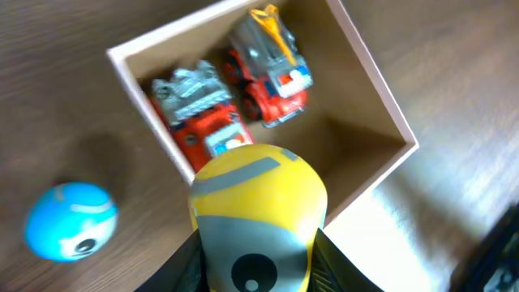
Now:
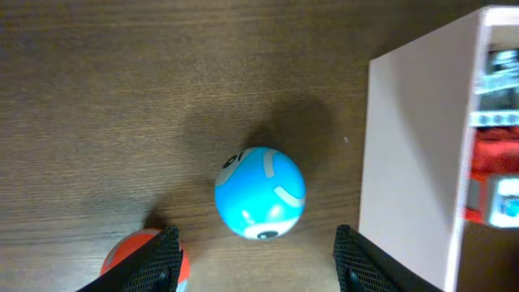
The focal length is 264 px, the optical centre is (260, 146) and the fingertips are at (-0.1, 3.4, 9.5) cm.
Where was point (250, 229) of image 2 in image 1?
[66, 249]
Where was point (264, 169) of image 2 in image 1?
[59, 200]
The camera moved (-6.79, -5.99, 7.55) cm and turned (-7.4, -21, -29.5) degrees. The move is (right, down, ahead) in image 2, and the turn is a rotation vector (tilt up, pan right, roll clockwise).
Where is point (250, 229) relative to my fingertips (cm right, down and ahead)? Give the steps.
In image 1: (66, 249)
Lens distortion: small
With the camera's turn undone = (66, 249) rotated by (7.4, 21, 29.5) degrees = (175, 133)
Shift in y = 133 - 229 = -96 px
Pixels from centre = 133 - 146 = -13 px
Depth = (focal length · move down - pixels from centre · move ahead) / shift = (264 · (-5.99) - (-13) · 7.55) / (-96) = (-1581.36 - (-98.15)) / (-96) = -1483.21 / (-96) = 15.5 cm
Right of the camera = (x - centre x) · depth / focal length = (250 - 260) · 15.5 / 264 = -0.6 cm
Down from the camera = (y - centre y) · depth / focal length = (229 - 146) · 15.5 / 264 = 4.9 cm
Offset = (right, down, depth) - fingertips = (-0.6, 4.9, 15.5) - (-0.1, 3.4, 9.5) = (-0.5, 1.5, 6.0) cm
Is that point where the fingertips would close? no
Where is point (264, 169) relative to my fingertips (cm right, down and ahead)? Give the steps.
In image 1: (59, 200)
Lens distortion: small
With the camera's turn undone = (59, 200) rotated by (7.4, 21, 29.5) degrees = (187, 94)
Shift in x = 187 - 264 = -77 px
Pixels from centre = 187 - 260 = -73 px
Depth = (focal length · move right - pixels from centre · move ahead) / shift = (264 · (-6.79) - (-73) · 7.55) / (-77) = (-1792.56 - (-551.15)) / (-77) = -1241.41 / (-77) = 16.1 cm
Right of the camera = (x - centre x) · depth / focal length = (264 - 260) · 16.1 / 264 = 0.2 cm
Down from the camera = (y - centre y) · depth / focal length = (169 - 146) · 16.1 / 264 = 1.4 cm
Offset = (right, down, depth) - fingertips = (0.2, 1.4, 16.1) - (-0.1, 3.4, 9.5) = (0.3, -2.0, 6.6) cm
Is that point where the fingertips would close? no
